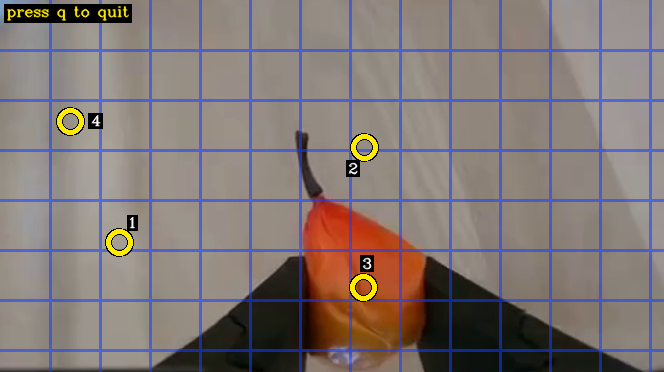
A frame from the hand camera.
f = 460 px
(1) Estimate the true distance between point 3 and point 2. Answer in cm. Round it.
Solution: approx. 9 cm
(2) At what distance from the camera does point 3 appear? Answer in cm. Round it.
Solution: approx. 9 cm
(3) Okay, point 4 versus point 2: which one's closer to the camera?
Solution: point 2
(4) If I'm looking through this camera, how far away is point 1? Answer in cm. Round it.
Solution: approx. 20 cm
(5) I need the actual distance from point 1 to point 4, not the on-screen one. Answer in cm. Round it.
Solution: approx. 7 cm
